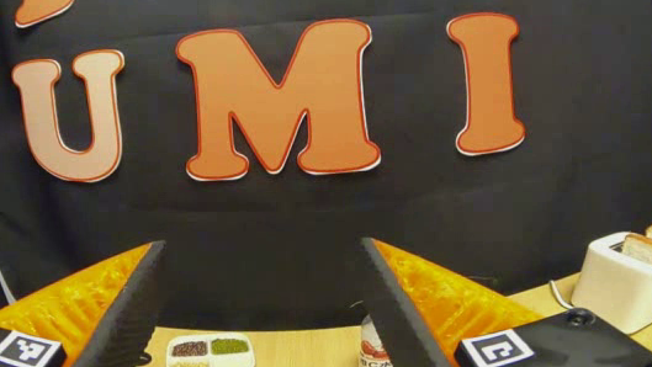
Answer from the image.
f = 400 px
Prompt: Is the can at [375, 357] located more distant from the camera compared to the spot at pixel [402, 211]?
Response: no

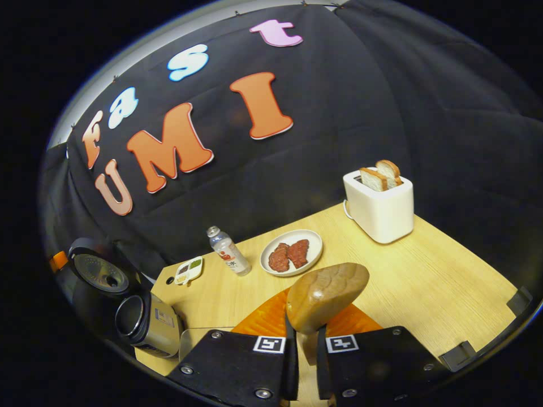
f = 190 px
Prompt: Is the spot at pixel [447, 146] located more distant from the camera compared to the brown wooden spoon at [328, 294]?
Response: yes

